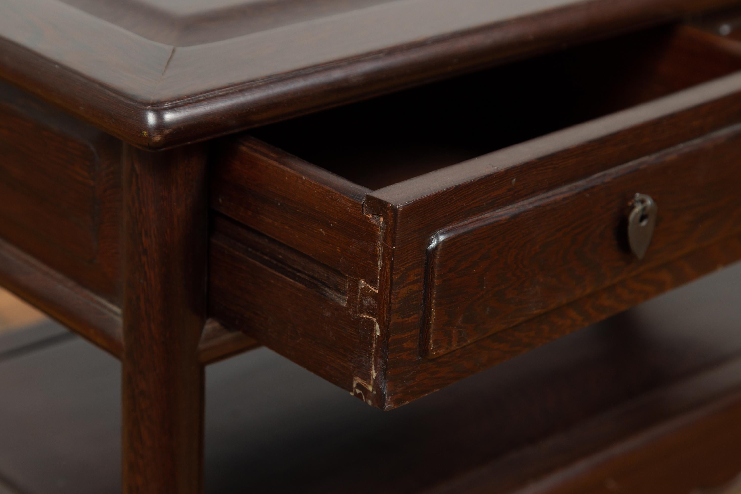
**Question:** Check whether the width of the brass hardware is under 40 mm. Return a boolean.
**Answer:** True

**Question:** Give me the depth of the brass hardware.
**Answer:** 979 mm.

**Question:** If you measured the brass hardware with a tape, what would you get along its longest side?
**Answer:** 40 mm.

